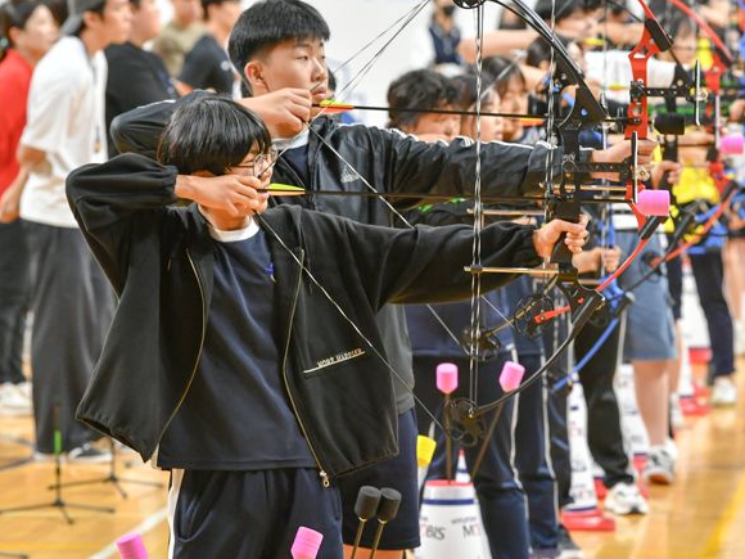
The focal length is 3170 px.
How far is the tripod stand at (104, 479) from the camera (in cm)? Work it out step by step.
Edge pixels: (48, 486), (163, 485)
Physical size ≈ 40.0 cm
Size in the image = sqrt((163 - 48)^2 + (486 - 485)^2) = 115 px
Depth = focal length * physical size / size in the image = 3170 * 40.0 / 115 = 1102.6 cm
